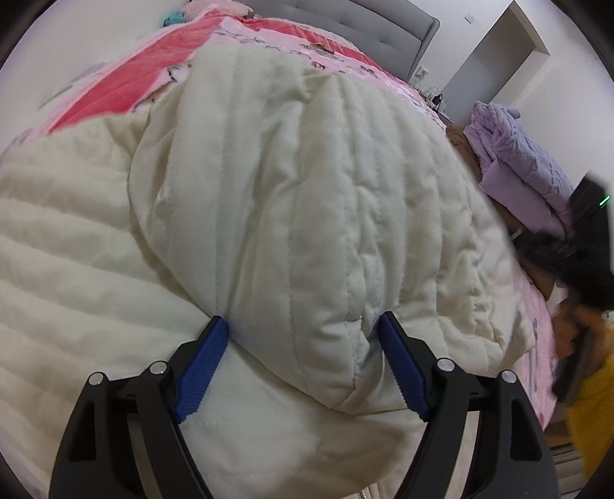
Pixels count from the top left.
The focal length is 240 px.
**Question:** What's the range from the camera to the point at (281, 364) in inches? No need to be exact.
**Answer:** 4 in

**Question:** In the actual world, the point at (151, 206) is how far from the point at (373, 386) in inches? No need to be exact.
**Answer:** 6 in

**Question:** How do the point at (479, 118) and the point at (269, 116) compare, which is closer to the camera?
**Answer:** the point at (269, 116)

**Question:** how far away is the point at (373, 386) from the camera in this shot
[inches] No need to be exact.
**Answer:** 4 in

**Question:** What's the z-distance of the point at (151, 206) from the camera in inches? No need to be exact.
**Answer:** 4 in

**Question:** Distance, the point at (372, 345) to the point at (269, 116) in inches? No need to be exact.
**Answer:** 5 in

